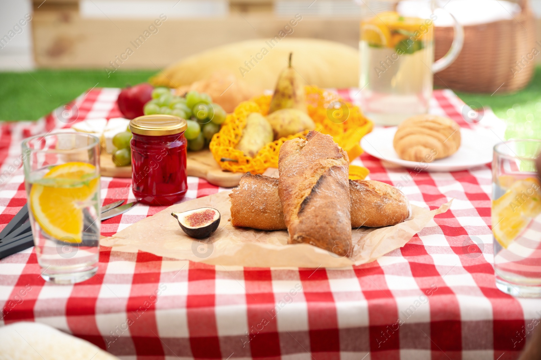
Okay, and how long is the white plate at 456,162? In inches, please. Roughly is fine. about 6 inches
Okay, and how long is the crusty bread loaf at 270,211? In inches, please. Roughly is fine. about 7 inches
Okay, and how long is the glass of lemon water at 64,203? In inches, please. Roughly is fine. about 5 inches
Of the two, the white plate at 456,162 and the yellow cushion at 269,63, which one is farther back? the yellow cushion
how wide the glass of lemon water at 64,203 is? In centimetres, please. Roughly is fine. about 6 centimetres
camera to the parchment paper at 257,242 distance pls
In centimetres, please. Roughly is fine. about 69 centimetres
